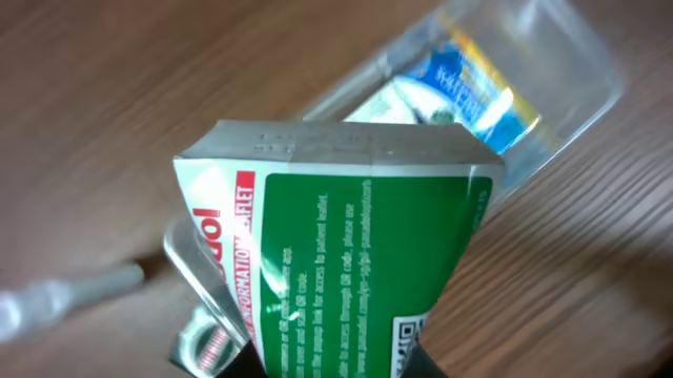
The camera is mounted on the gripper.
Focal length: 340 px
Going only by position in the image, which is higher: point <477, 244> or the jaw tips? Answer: point <477, 244>
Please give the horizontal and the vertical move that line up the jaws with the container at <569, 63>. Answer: 0.232 meters right, 0.037 meters up
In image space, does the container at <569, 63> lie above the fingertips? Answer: yes
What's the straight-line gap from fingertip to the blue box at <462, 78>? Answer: 0.267 meters
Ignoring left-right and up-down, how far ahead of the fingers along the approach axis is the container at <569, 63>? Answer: 0.291 meters
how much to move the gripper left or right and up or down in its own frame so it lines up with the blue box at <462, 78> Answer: 0.109 meters right, 0.029 meters up
